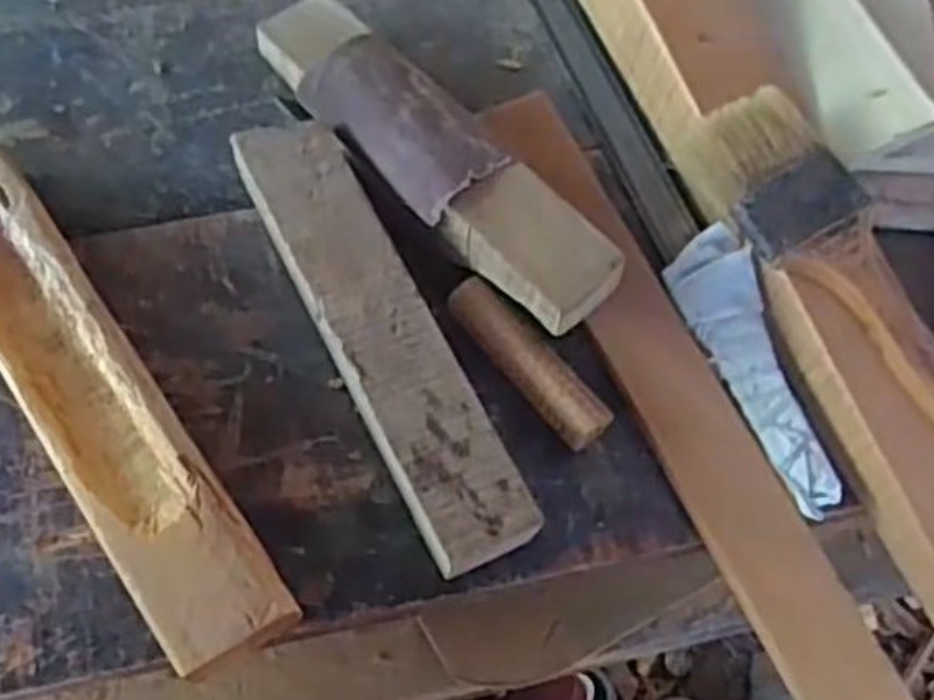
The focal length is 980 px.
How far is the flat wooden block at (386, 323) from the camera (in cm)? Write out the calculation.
Edge pixels: (265, 127), (501, 559)
Actual size ≈ 21.3 cm
Size in pixels = √((501 − 265)² + (559 − 127)²) = 492 px
Distance = focal length × actual size ÷ size in pixels = 980 × 21.3 ÷ 492 = 42.4 cm
